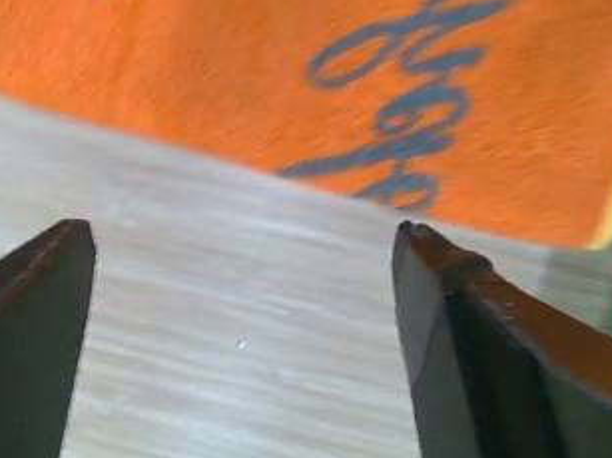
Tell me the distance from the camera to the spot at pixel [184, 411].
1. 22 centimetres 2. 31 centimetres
2. 31 centimetres
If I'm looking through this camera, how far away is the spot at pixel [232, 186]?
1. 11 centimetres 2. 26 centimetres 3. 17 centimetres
2. 26 centimetres
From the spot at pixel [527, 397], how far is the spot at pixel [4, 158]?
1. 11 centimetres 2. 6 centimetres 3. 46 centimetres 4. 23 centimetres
4. 23 centimetres
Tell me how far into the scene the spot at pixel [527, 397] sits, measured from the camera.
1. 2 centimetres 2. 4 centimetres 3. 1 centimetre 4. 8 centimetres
4. 8 centimetres
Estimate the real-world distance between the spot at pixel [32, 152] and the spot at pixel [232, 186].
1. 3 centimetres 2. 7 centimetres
2. 7 centimetres
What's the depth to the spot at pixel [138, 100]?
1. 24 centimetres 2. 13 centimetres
1. 24 centimetres
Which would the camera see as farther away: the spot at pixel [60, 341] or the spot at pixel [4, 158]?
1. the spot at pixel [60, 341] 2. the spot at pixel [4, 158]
2. the spot at pixel [4, 158]
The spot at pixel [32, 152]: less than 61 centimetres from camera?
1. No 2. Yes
2. Yes
